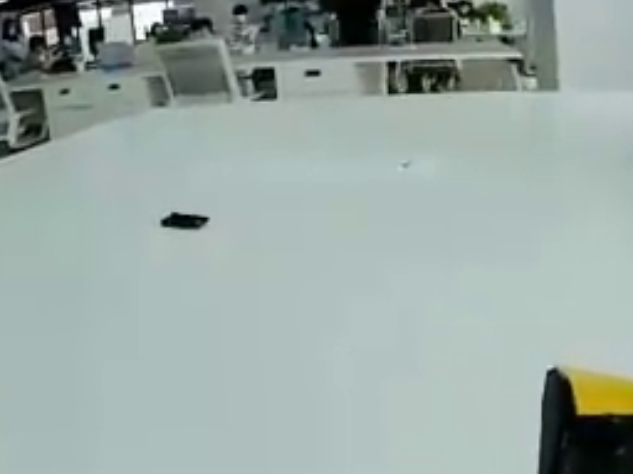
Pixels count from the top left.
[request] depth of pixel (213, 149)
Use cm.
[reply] The z-distance from the camera to pixel (213, 149) is 76.5 cm.
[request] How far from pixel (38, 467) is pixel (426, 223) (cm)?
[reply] Measured in 3D, the distance from pixel (426, 223) to pixel (38, 467) is 33.9 cm.
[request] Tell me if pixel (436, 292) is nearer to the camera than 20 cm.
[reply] no
